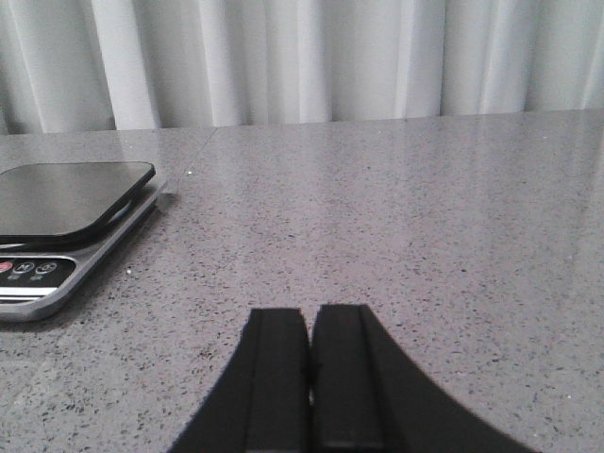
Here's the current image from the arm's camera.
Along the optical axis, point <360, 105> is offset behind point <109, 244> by 15 inches.
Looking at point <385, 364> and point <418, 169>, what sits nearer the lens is point <385, 364>.
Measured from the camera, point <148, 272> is 13 inches away.
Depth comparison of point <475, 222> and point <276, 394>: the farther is point <475, 222>.
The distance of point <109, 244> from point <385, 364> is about 11 inches.
